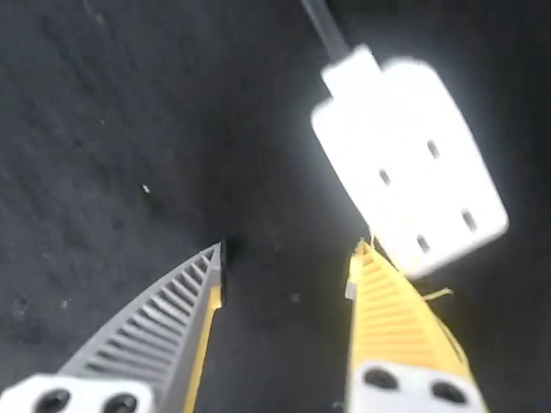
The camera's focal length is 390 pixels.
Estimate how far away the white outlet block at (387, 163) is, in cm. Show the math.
True size ≈ 3.8 cm
Opposite edges: (345, 186), (465, 122)
Size in the image = √((465 - 345)² + (186 - 122)²) = 136 px
Depth = focal length · true size / size in the image = 390 · 3.8 / 136 = 10.9 cm
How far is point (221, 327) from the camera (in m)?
0.142
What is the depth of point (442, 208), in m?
0.122
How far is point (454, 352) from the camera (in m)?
0.083
